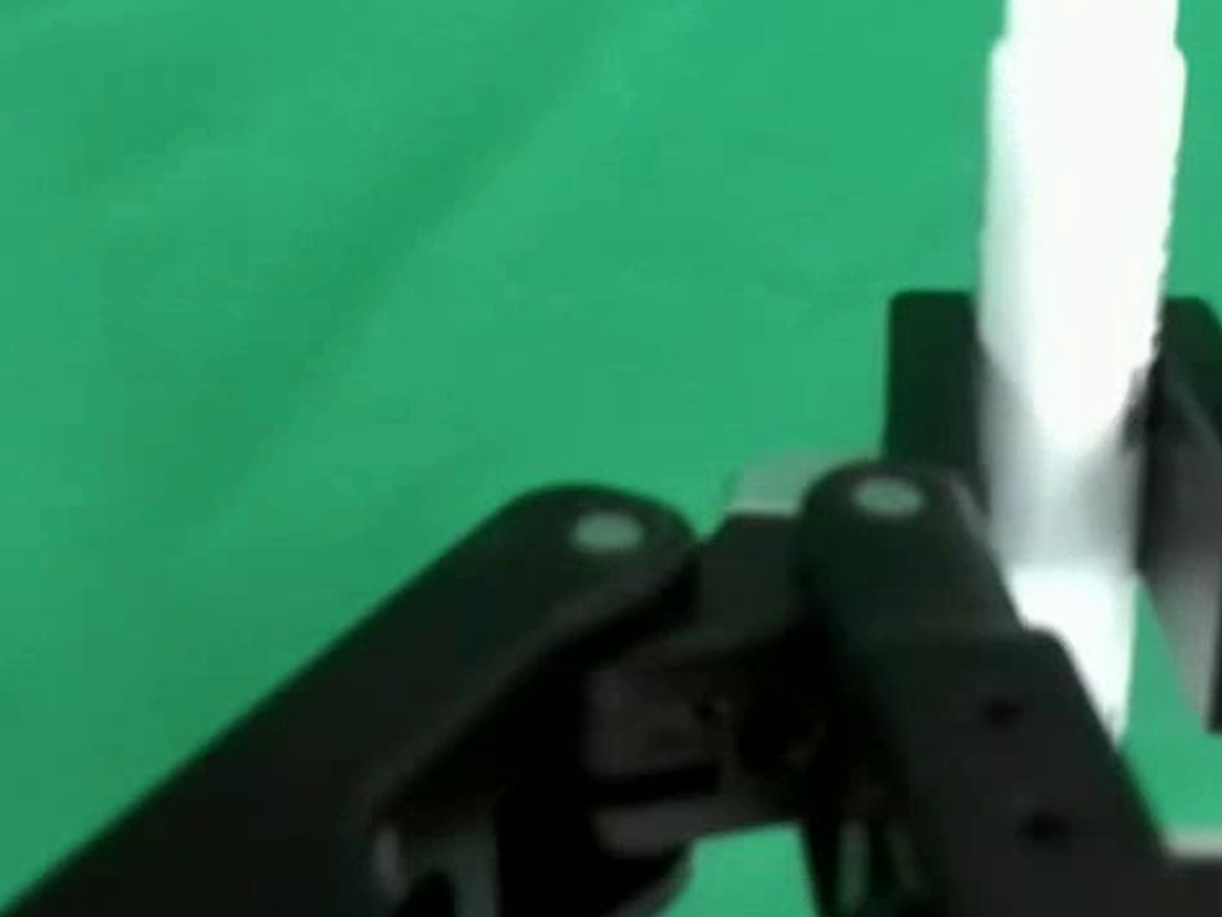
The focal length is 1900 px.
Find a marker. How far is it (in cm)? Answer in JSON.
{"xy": [1083, 246], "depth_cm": 15.3}
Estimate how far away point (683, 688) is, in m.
0.117
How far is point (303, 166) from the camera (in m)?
0.343
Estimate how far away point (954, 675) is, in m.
0.101
